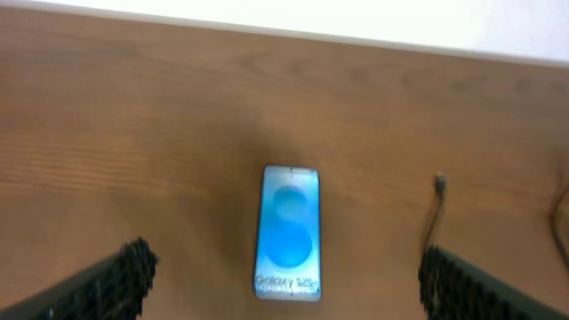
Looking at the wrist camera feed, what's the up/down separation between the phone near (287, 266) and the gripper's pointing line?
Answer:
Down by 17.8 cm.
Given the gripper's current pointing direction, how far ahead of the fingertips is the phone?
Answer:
~16.9 cm.
